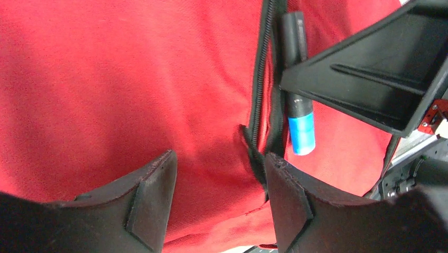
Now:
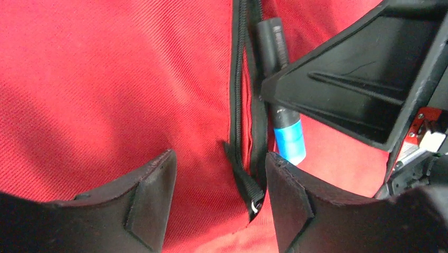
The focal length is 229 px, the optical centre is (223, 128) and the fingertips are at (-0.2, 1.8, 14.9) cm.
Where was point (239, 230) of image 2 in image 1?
[252, 211]
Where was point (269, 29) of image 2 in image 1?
[293, 22]
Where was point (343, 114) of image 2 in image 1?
[361, 104]
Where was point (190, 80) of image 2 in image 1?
[219, 65]
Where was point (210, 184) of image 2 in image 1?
[224, 168]
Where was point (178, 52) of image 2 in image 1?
[210, 37]
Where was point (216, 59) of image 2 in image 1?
[245, 46]
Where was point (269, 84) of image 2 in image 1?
[289, 74]
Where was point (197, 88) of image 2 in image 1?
[224, 73]
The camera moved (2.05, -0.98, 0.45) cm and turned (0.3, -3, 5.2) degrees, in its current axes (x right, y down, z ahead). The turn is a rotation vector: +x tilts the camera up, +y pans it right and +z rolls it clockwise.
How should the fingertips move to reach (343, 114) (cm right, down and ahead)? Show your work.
Same point in image 1: (361, 104)
Lens distortion: small
Without the rotation = (361, 104) rotated by (-0.3, 3, -5.2) degrees = (375, 91)
Disparity in x = 375 - 343 = 32 px
Pixels from centre = 375 - 223 = 152 px
Depth = (focal length × move right - pixels from centre × move ahead) / disparity = (229 × 2.05 - 152 × 0.45) / 32 = (469.45 - 68.4) / 32 = 401.05 / 32 = 12.5 cm
Right of the camera = (x - centre x) × depth / focal length = (343 - 223) × 12.5 / 229 = 6.6 cm
Down from the camera = (y - centre y) × depth / focal length = (114 - 128) × 12.5 / 229 = -0.8 cm
From the fingertips = (right, down, depth) - fingertips = (6.6, -0.8, 12.5) - (-0.2, 1.8, 14.9) = (6.8, -2.6, -2.4) cm
Between the fingers? no
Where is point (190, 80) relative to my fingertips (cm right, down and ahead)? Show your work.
Same point in image 1: (219, 65)
Lens distortion: small
Without the rotation = (219, 65) rotated by (-0.3, 3, -5.2) degrees = (225, 66)
Disparity in x = 225 - 190 = 35 px
Pixels from centre = 225 - 223 = 2 px
Depth = (focal length × move right - pixels from centre × move ahead) / disparity = (229 × 2.05 - 2 × 0.45) / 35 = (469.45 - 0.9) / 35 = 468.55 / 35 = 13.4 cm
Right of the camera = (x - centre x) × depth / focal length = (190 - 223) × 13.4 / 229 = -1.9 cm
Down from the camera = (y - centre y) × depth / focal length = (80 - 128) × 13.4 / 229 = -2.8 cm
From the fingertips = (right, down, depth) - fingertips = (-1.9, -2.8, 13.4) - (-0.2, 1.8, 14.9) = (-1.7, -4.6, -1.5) cm
Between the fingers? no
